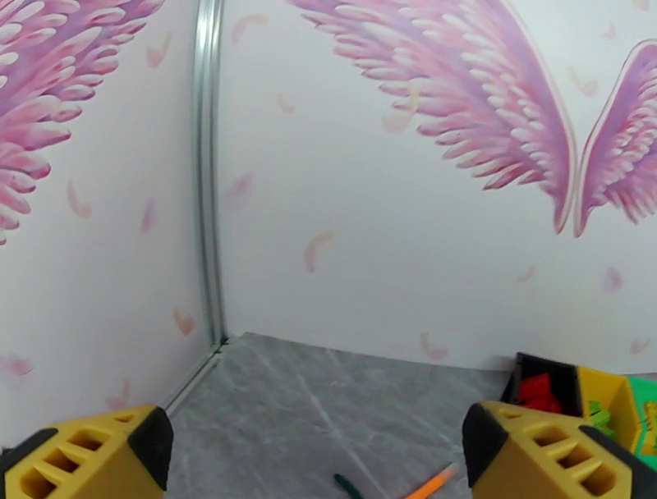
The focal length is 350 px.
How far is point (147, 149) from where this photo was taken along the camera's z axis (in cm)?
42.4

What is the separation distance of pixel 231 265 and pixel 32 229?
38.2cm

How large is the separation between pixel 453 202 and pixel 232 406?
1.457 feet

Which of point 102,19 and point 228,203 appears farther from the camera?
point 228,203

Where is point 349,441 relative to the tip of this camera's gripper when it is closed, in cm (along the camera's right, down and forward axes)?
(3.9, 19.8, 32.1)

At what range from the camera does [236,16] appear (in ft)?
1.489

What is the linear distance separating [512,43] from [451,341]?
50.2 cm

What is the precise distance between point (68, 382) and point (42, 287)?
124mm

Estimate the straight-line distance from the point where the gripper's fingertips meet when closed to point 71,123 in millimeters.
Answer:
398

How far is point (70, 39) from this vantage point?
0.790 feet

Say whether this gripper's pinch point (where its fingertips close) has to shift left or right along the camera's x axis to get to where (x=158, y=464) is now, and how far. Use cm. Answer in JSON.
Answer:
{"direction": "left", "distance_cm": 5.0}

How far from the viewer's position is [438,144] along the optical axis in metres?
0.457

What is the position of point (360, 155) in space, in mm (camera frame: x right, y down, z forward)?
(61, -149, 492)

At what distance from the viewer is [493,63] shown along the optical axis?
390mm

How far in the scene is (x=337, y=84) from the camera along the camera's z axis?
0.464 m

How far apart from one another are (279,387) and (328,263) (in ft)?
0.701

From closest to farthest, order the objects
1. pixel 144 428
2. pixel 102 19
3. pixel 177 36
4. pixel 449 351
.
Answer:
pixel 144 428 → pixel 102 19 → pixel 177 36 → pixel 449 351

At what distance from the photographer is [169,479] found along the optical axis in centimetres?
32.2

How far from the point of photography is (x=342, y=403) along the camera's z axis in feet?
1.588

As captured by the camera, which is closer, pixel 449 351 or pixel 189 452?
pixel 189 452

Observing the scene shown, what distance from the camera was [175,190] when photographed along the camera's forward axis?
0.501 metres

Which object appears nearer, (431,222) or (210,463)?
(210,463)

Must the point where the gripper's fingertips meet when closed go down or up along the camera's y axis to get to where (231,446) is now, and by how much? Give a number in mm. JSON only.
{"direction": "down", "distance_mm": 199}

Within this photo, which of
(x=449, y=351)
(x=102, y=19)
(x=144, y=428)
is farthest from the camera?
(x=449, y=351)

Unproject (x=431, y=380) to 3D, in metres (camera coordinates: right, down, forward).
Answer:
(0.189, 0.206, 0.529)

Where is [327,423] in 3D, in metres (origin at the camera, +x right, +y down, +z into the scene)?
(0.012, 0.232, 0.445)

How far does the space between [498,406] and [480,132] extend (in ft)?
1.490
